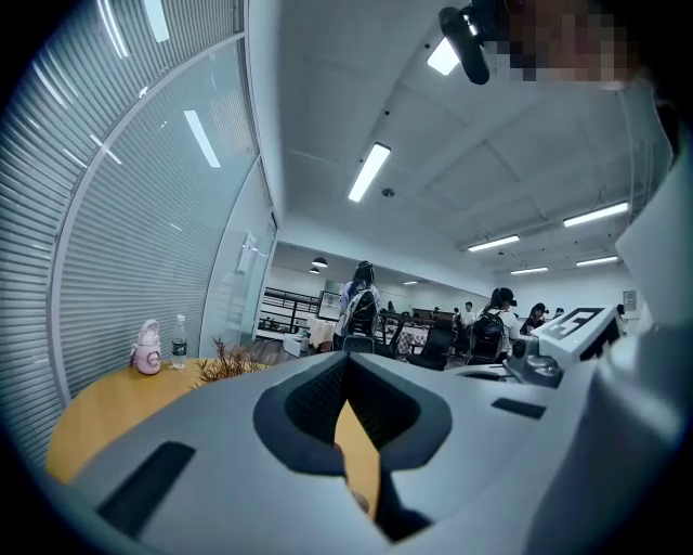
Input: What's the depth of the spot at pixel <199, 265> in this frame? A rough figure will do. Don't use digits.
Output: Ninety-three centimetres
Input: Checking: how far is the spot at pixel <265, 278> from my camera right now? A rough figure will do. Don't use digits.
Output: Three hundred fifteen centimetres
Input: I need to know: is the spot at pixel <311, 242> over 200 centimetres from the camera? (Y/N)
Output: Y
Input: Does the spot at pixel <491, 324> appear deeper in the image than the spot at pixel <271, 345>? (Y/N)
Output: N
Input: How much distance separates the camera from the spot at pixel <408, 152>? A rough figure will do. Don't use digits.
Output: Two hundred thirty-three centimetres
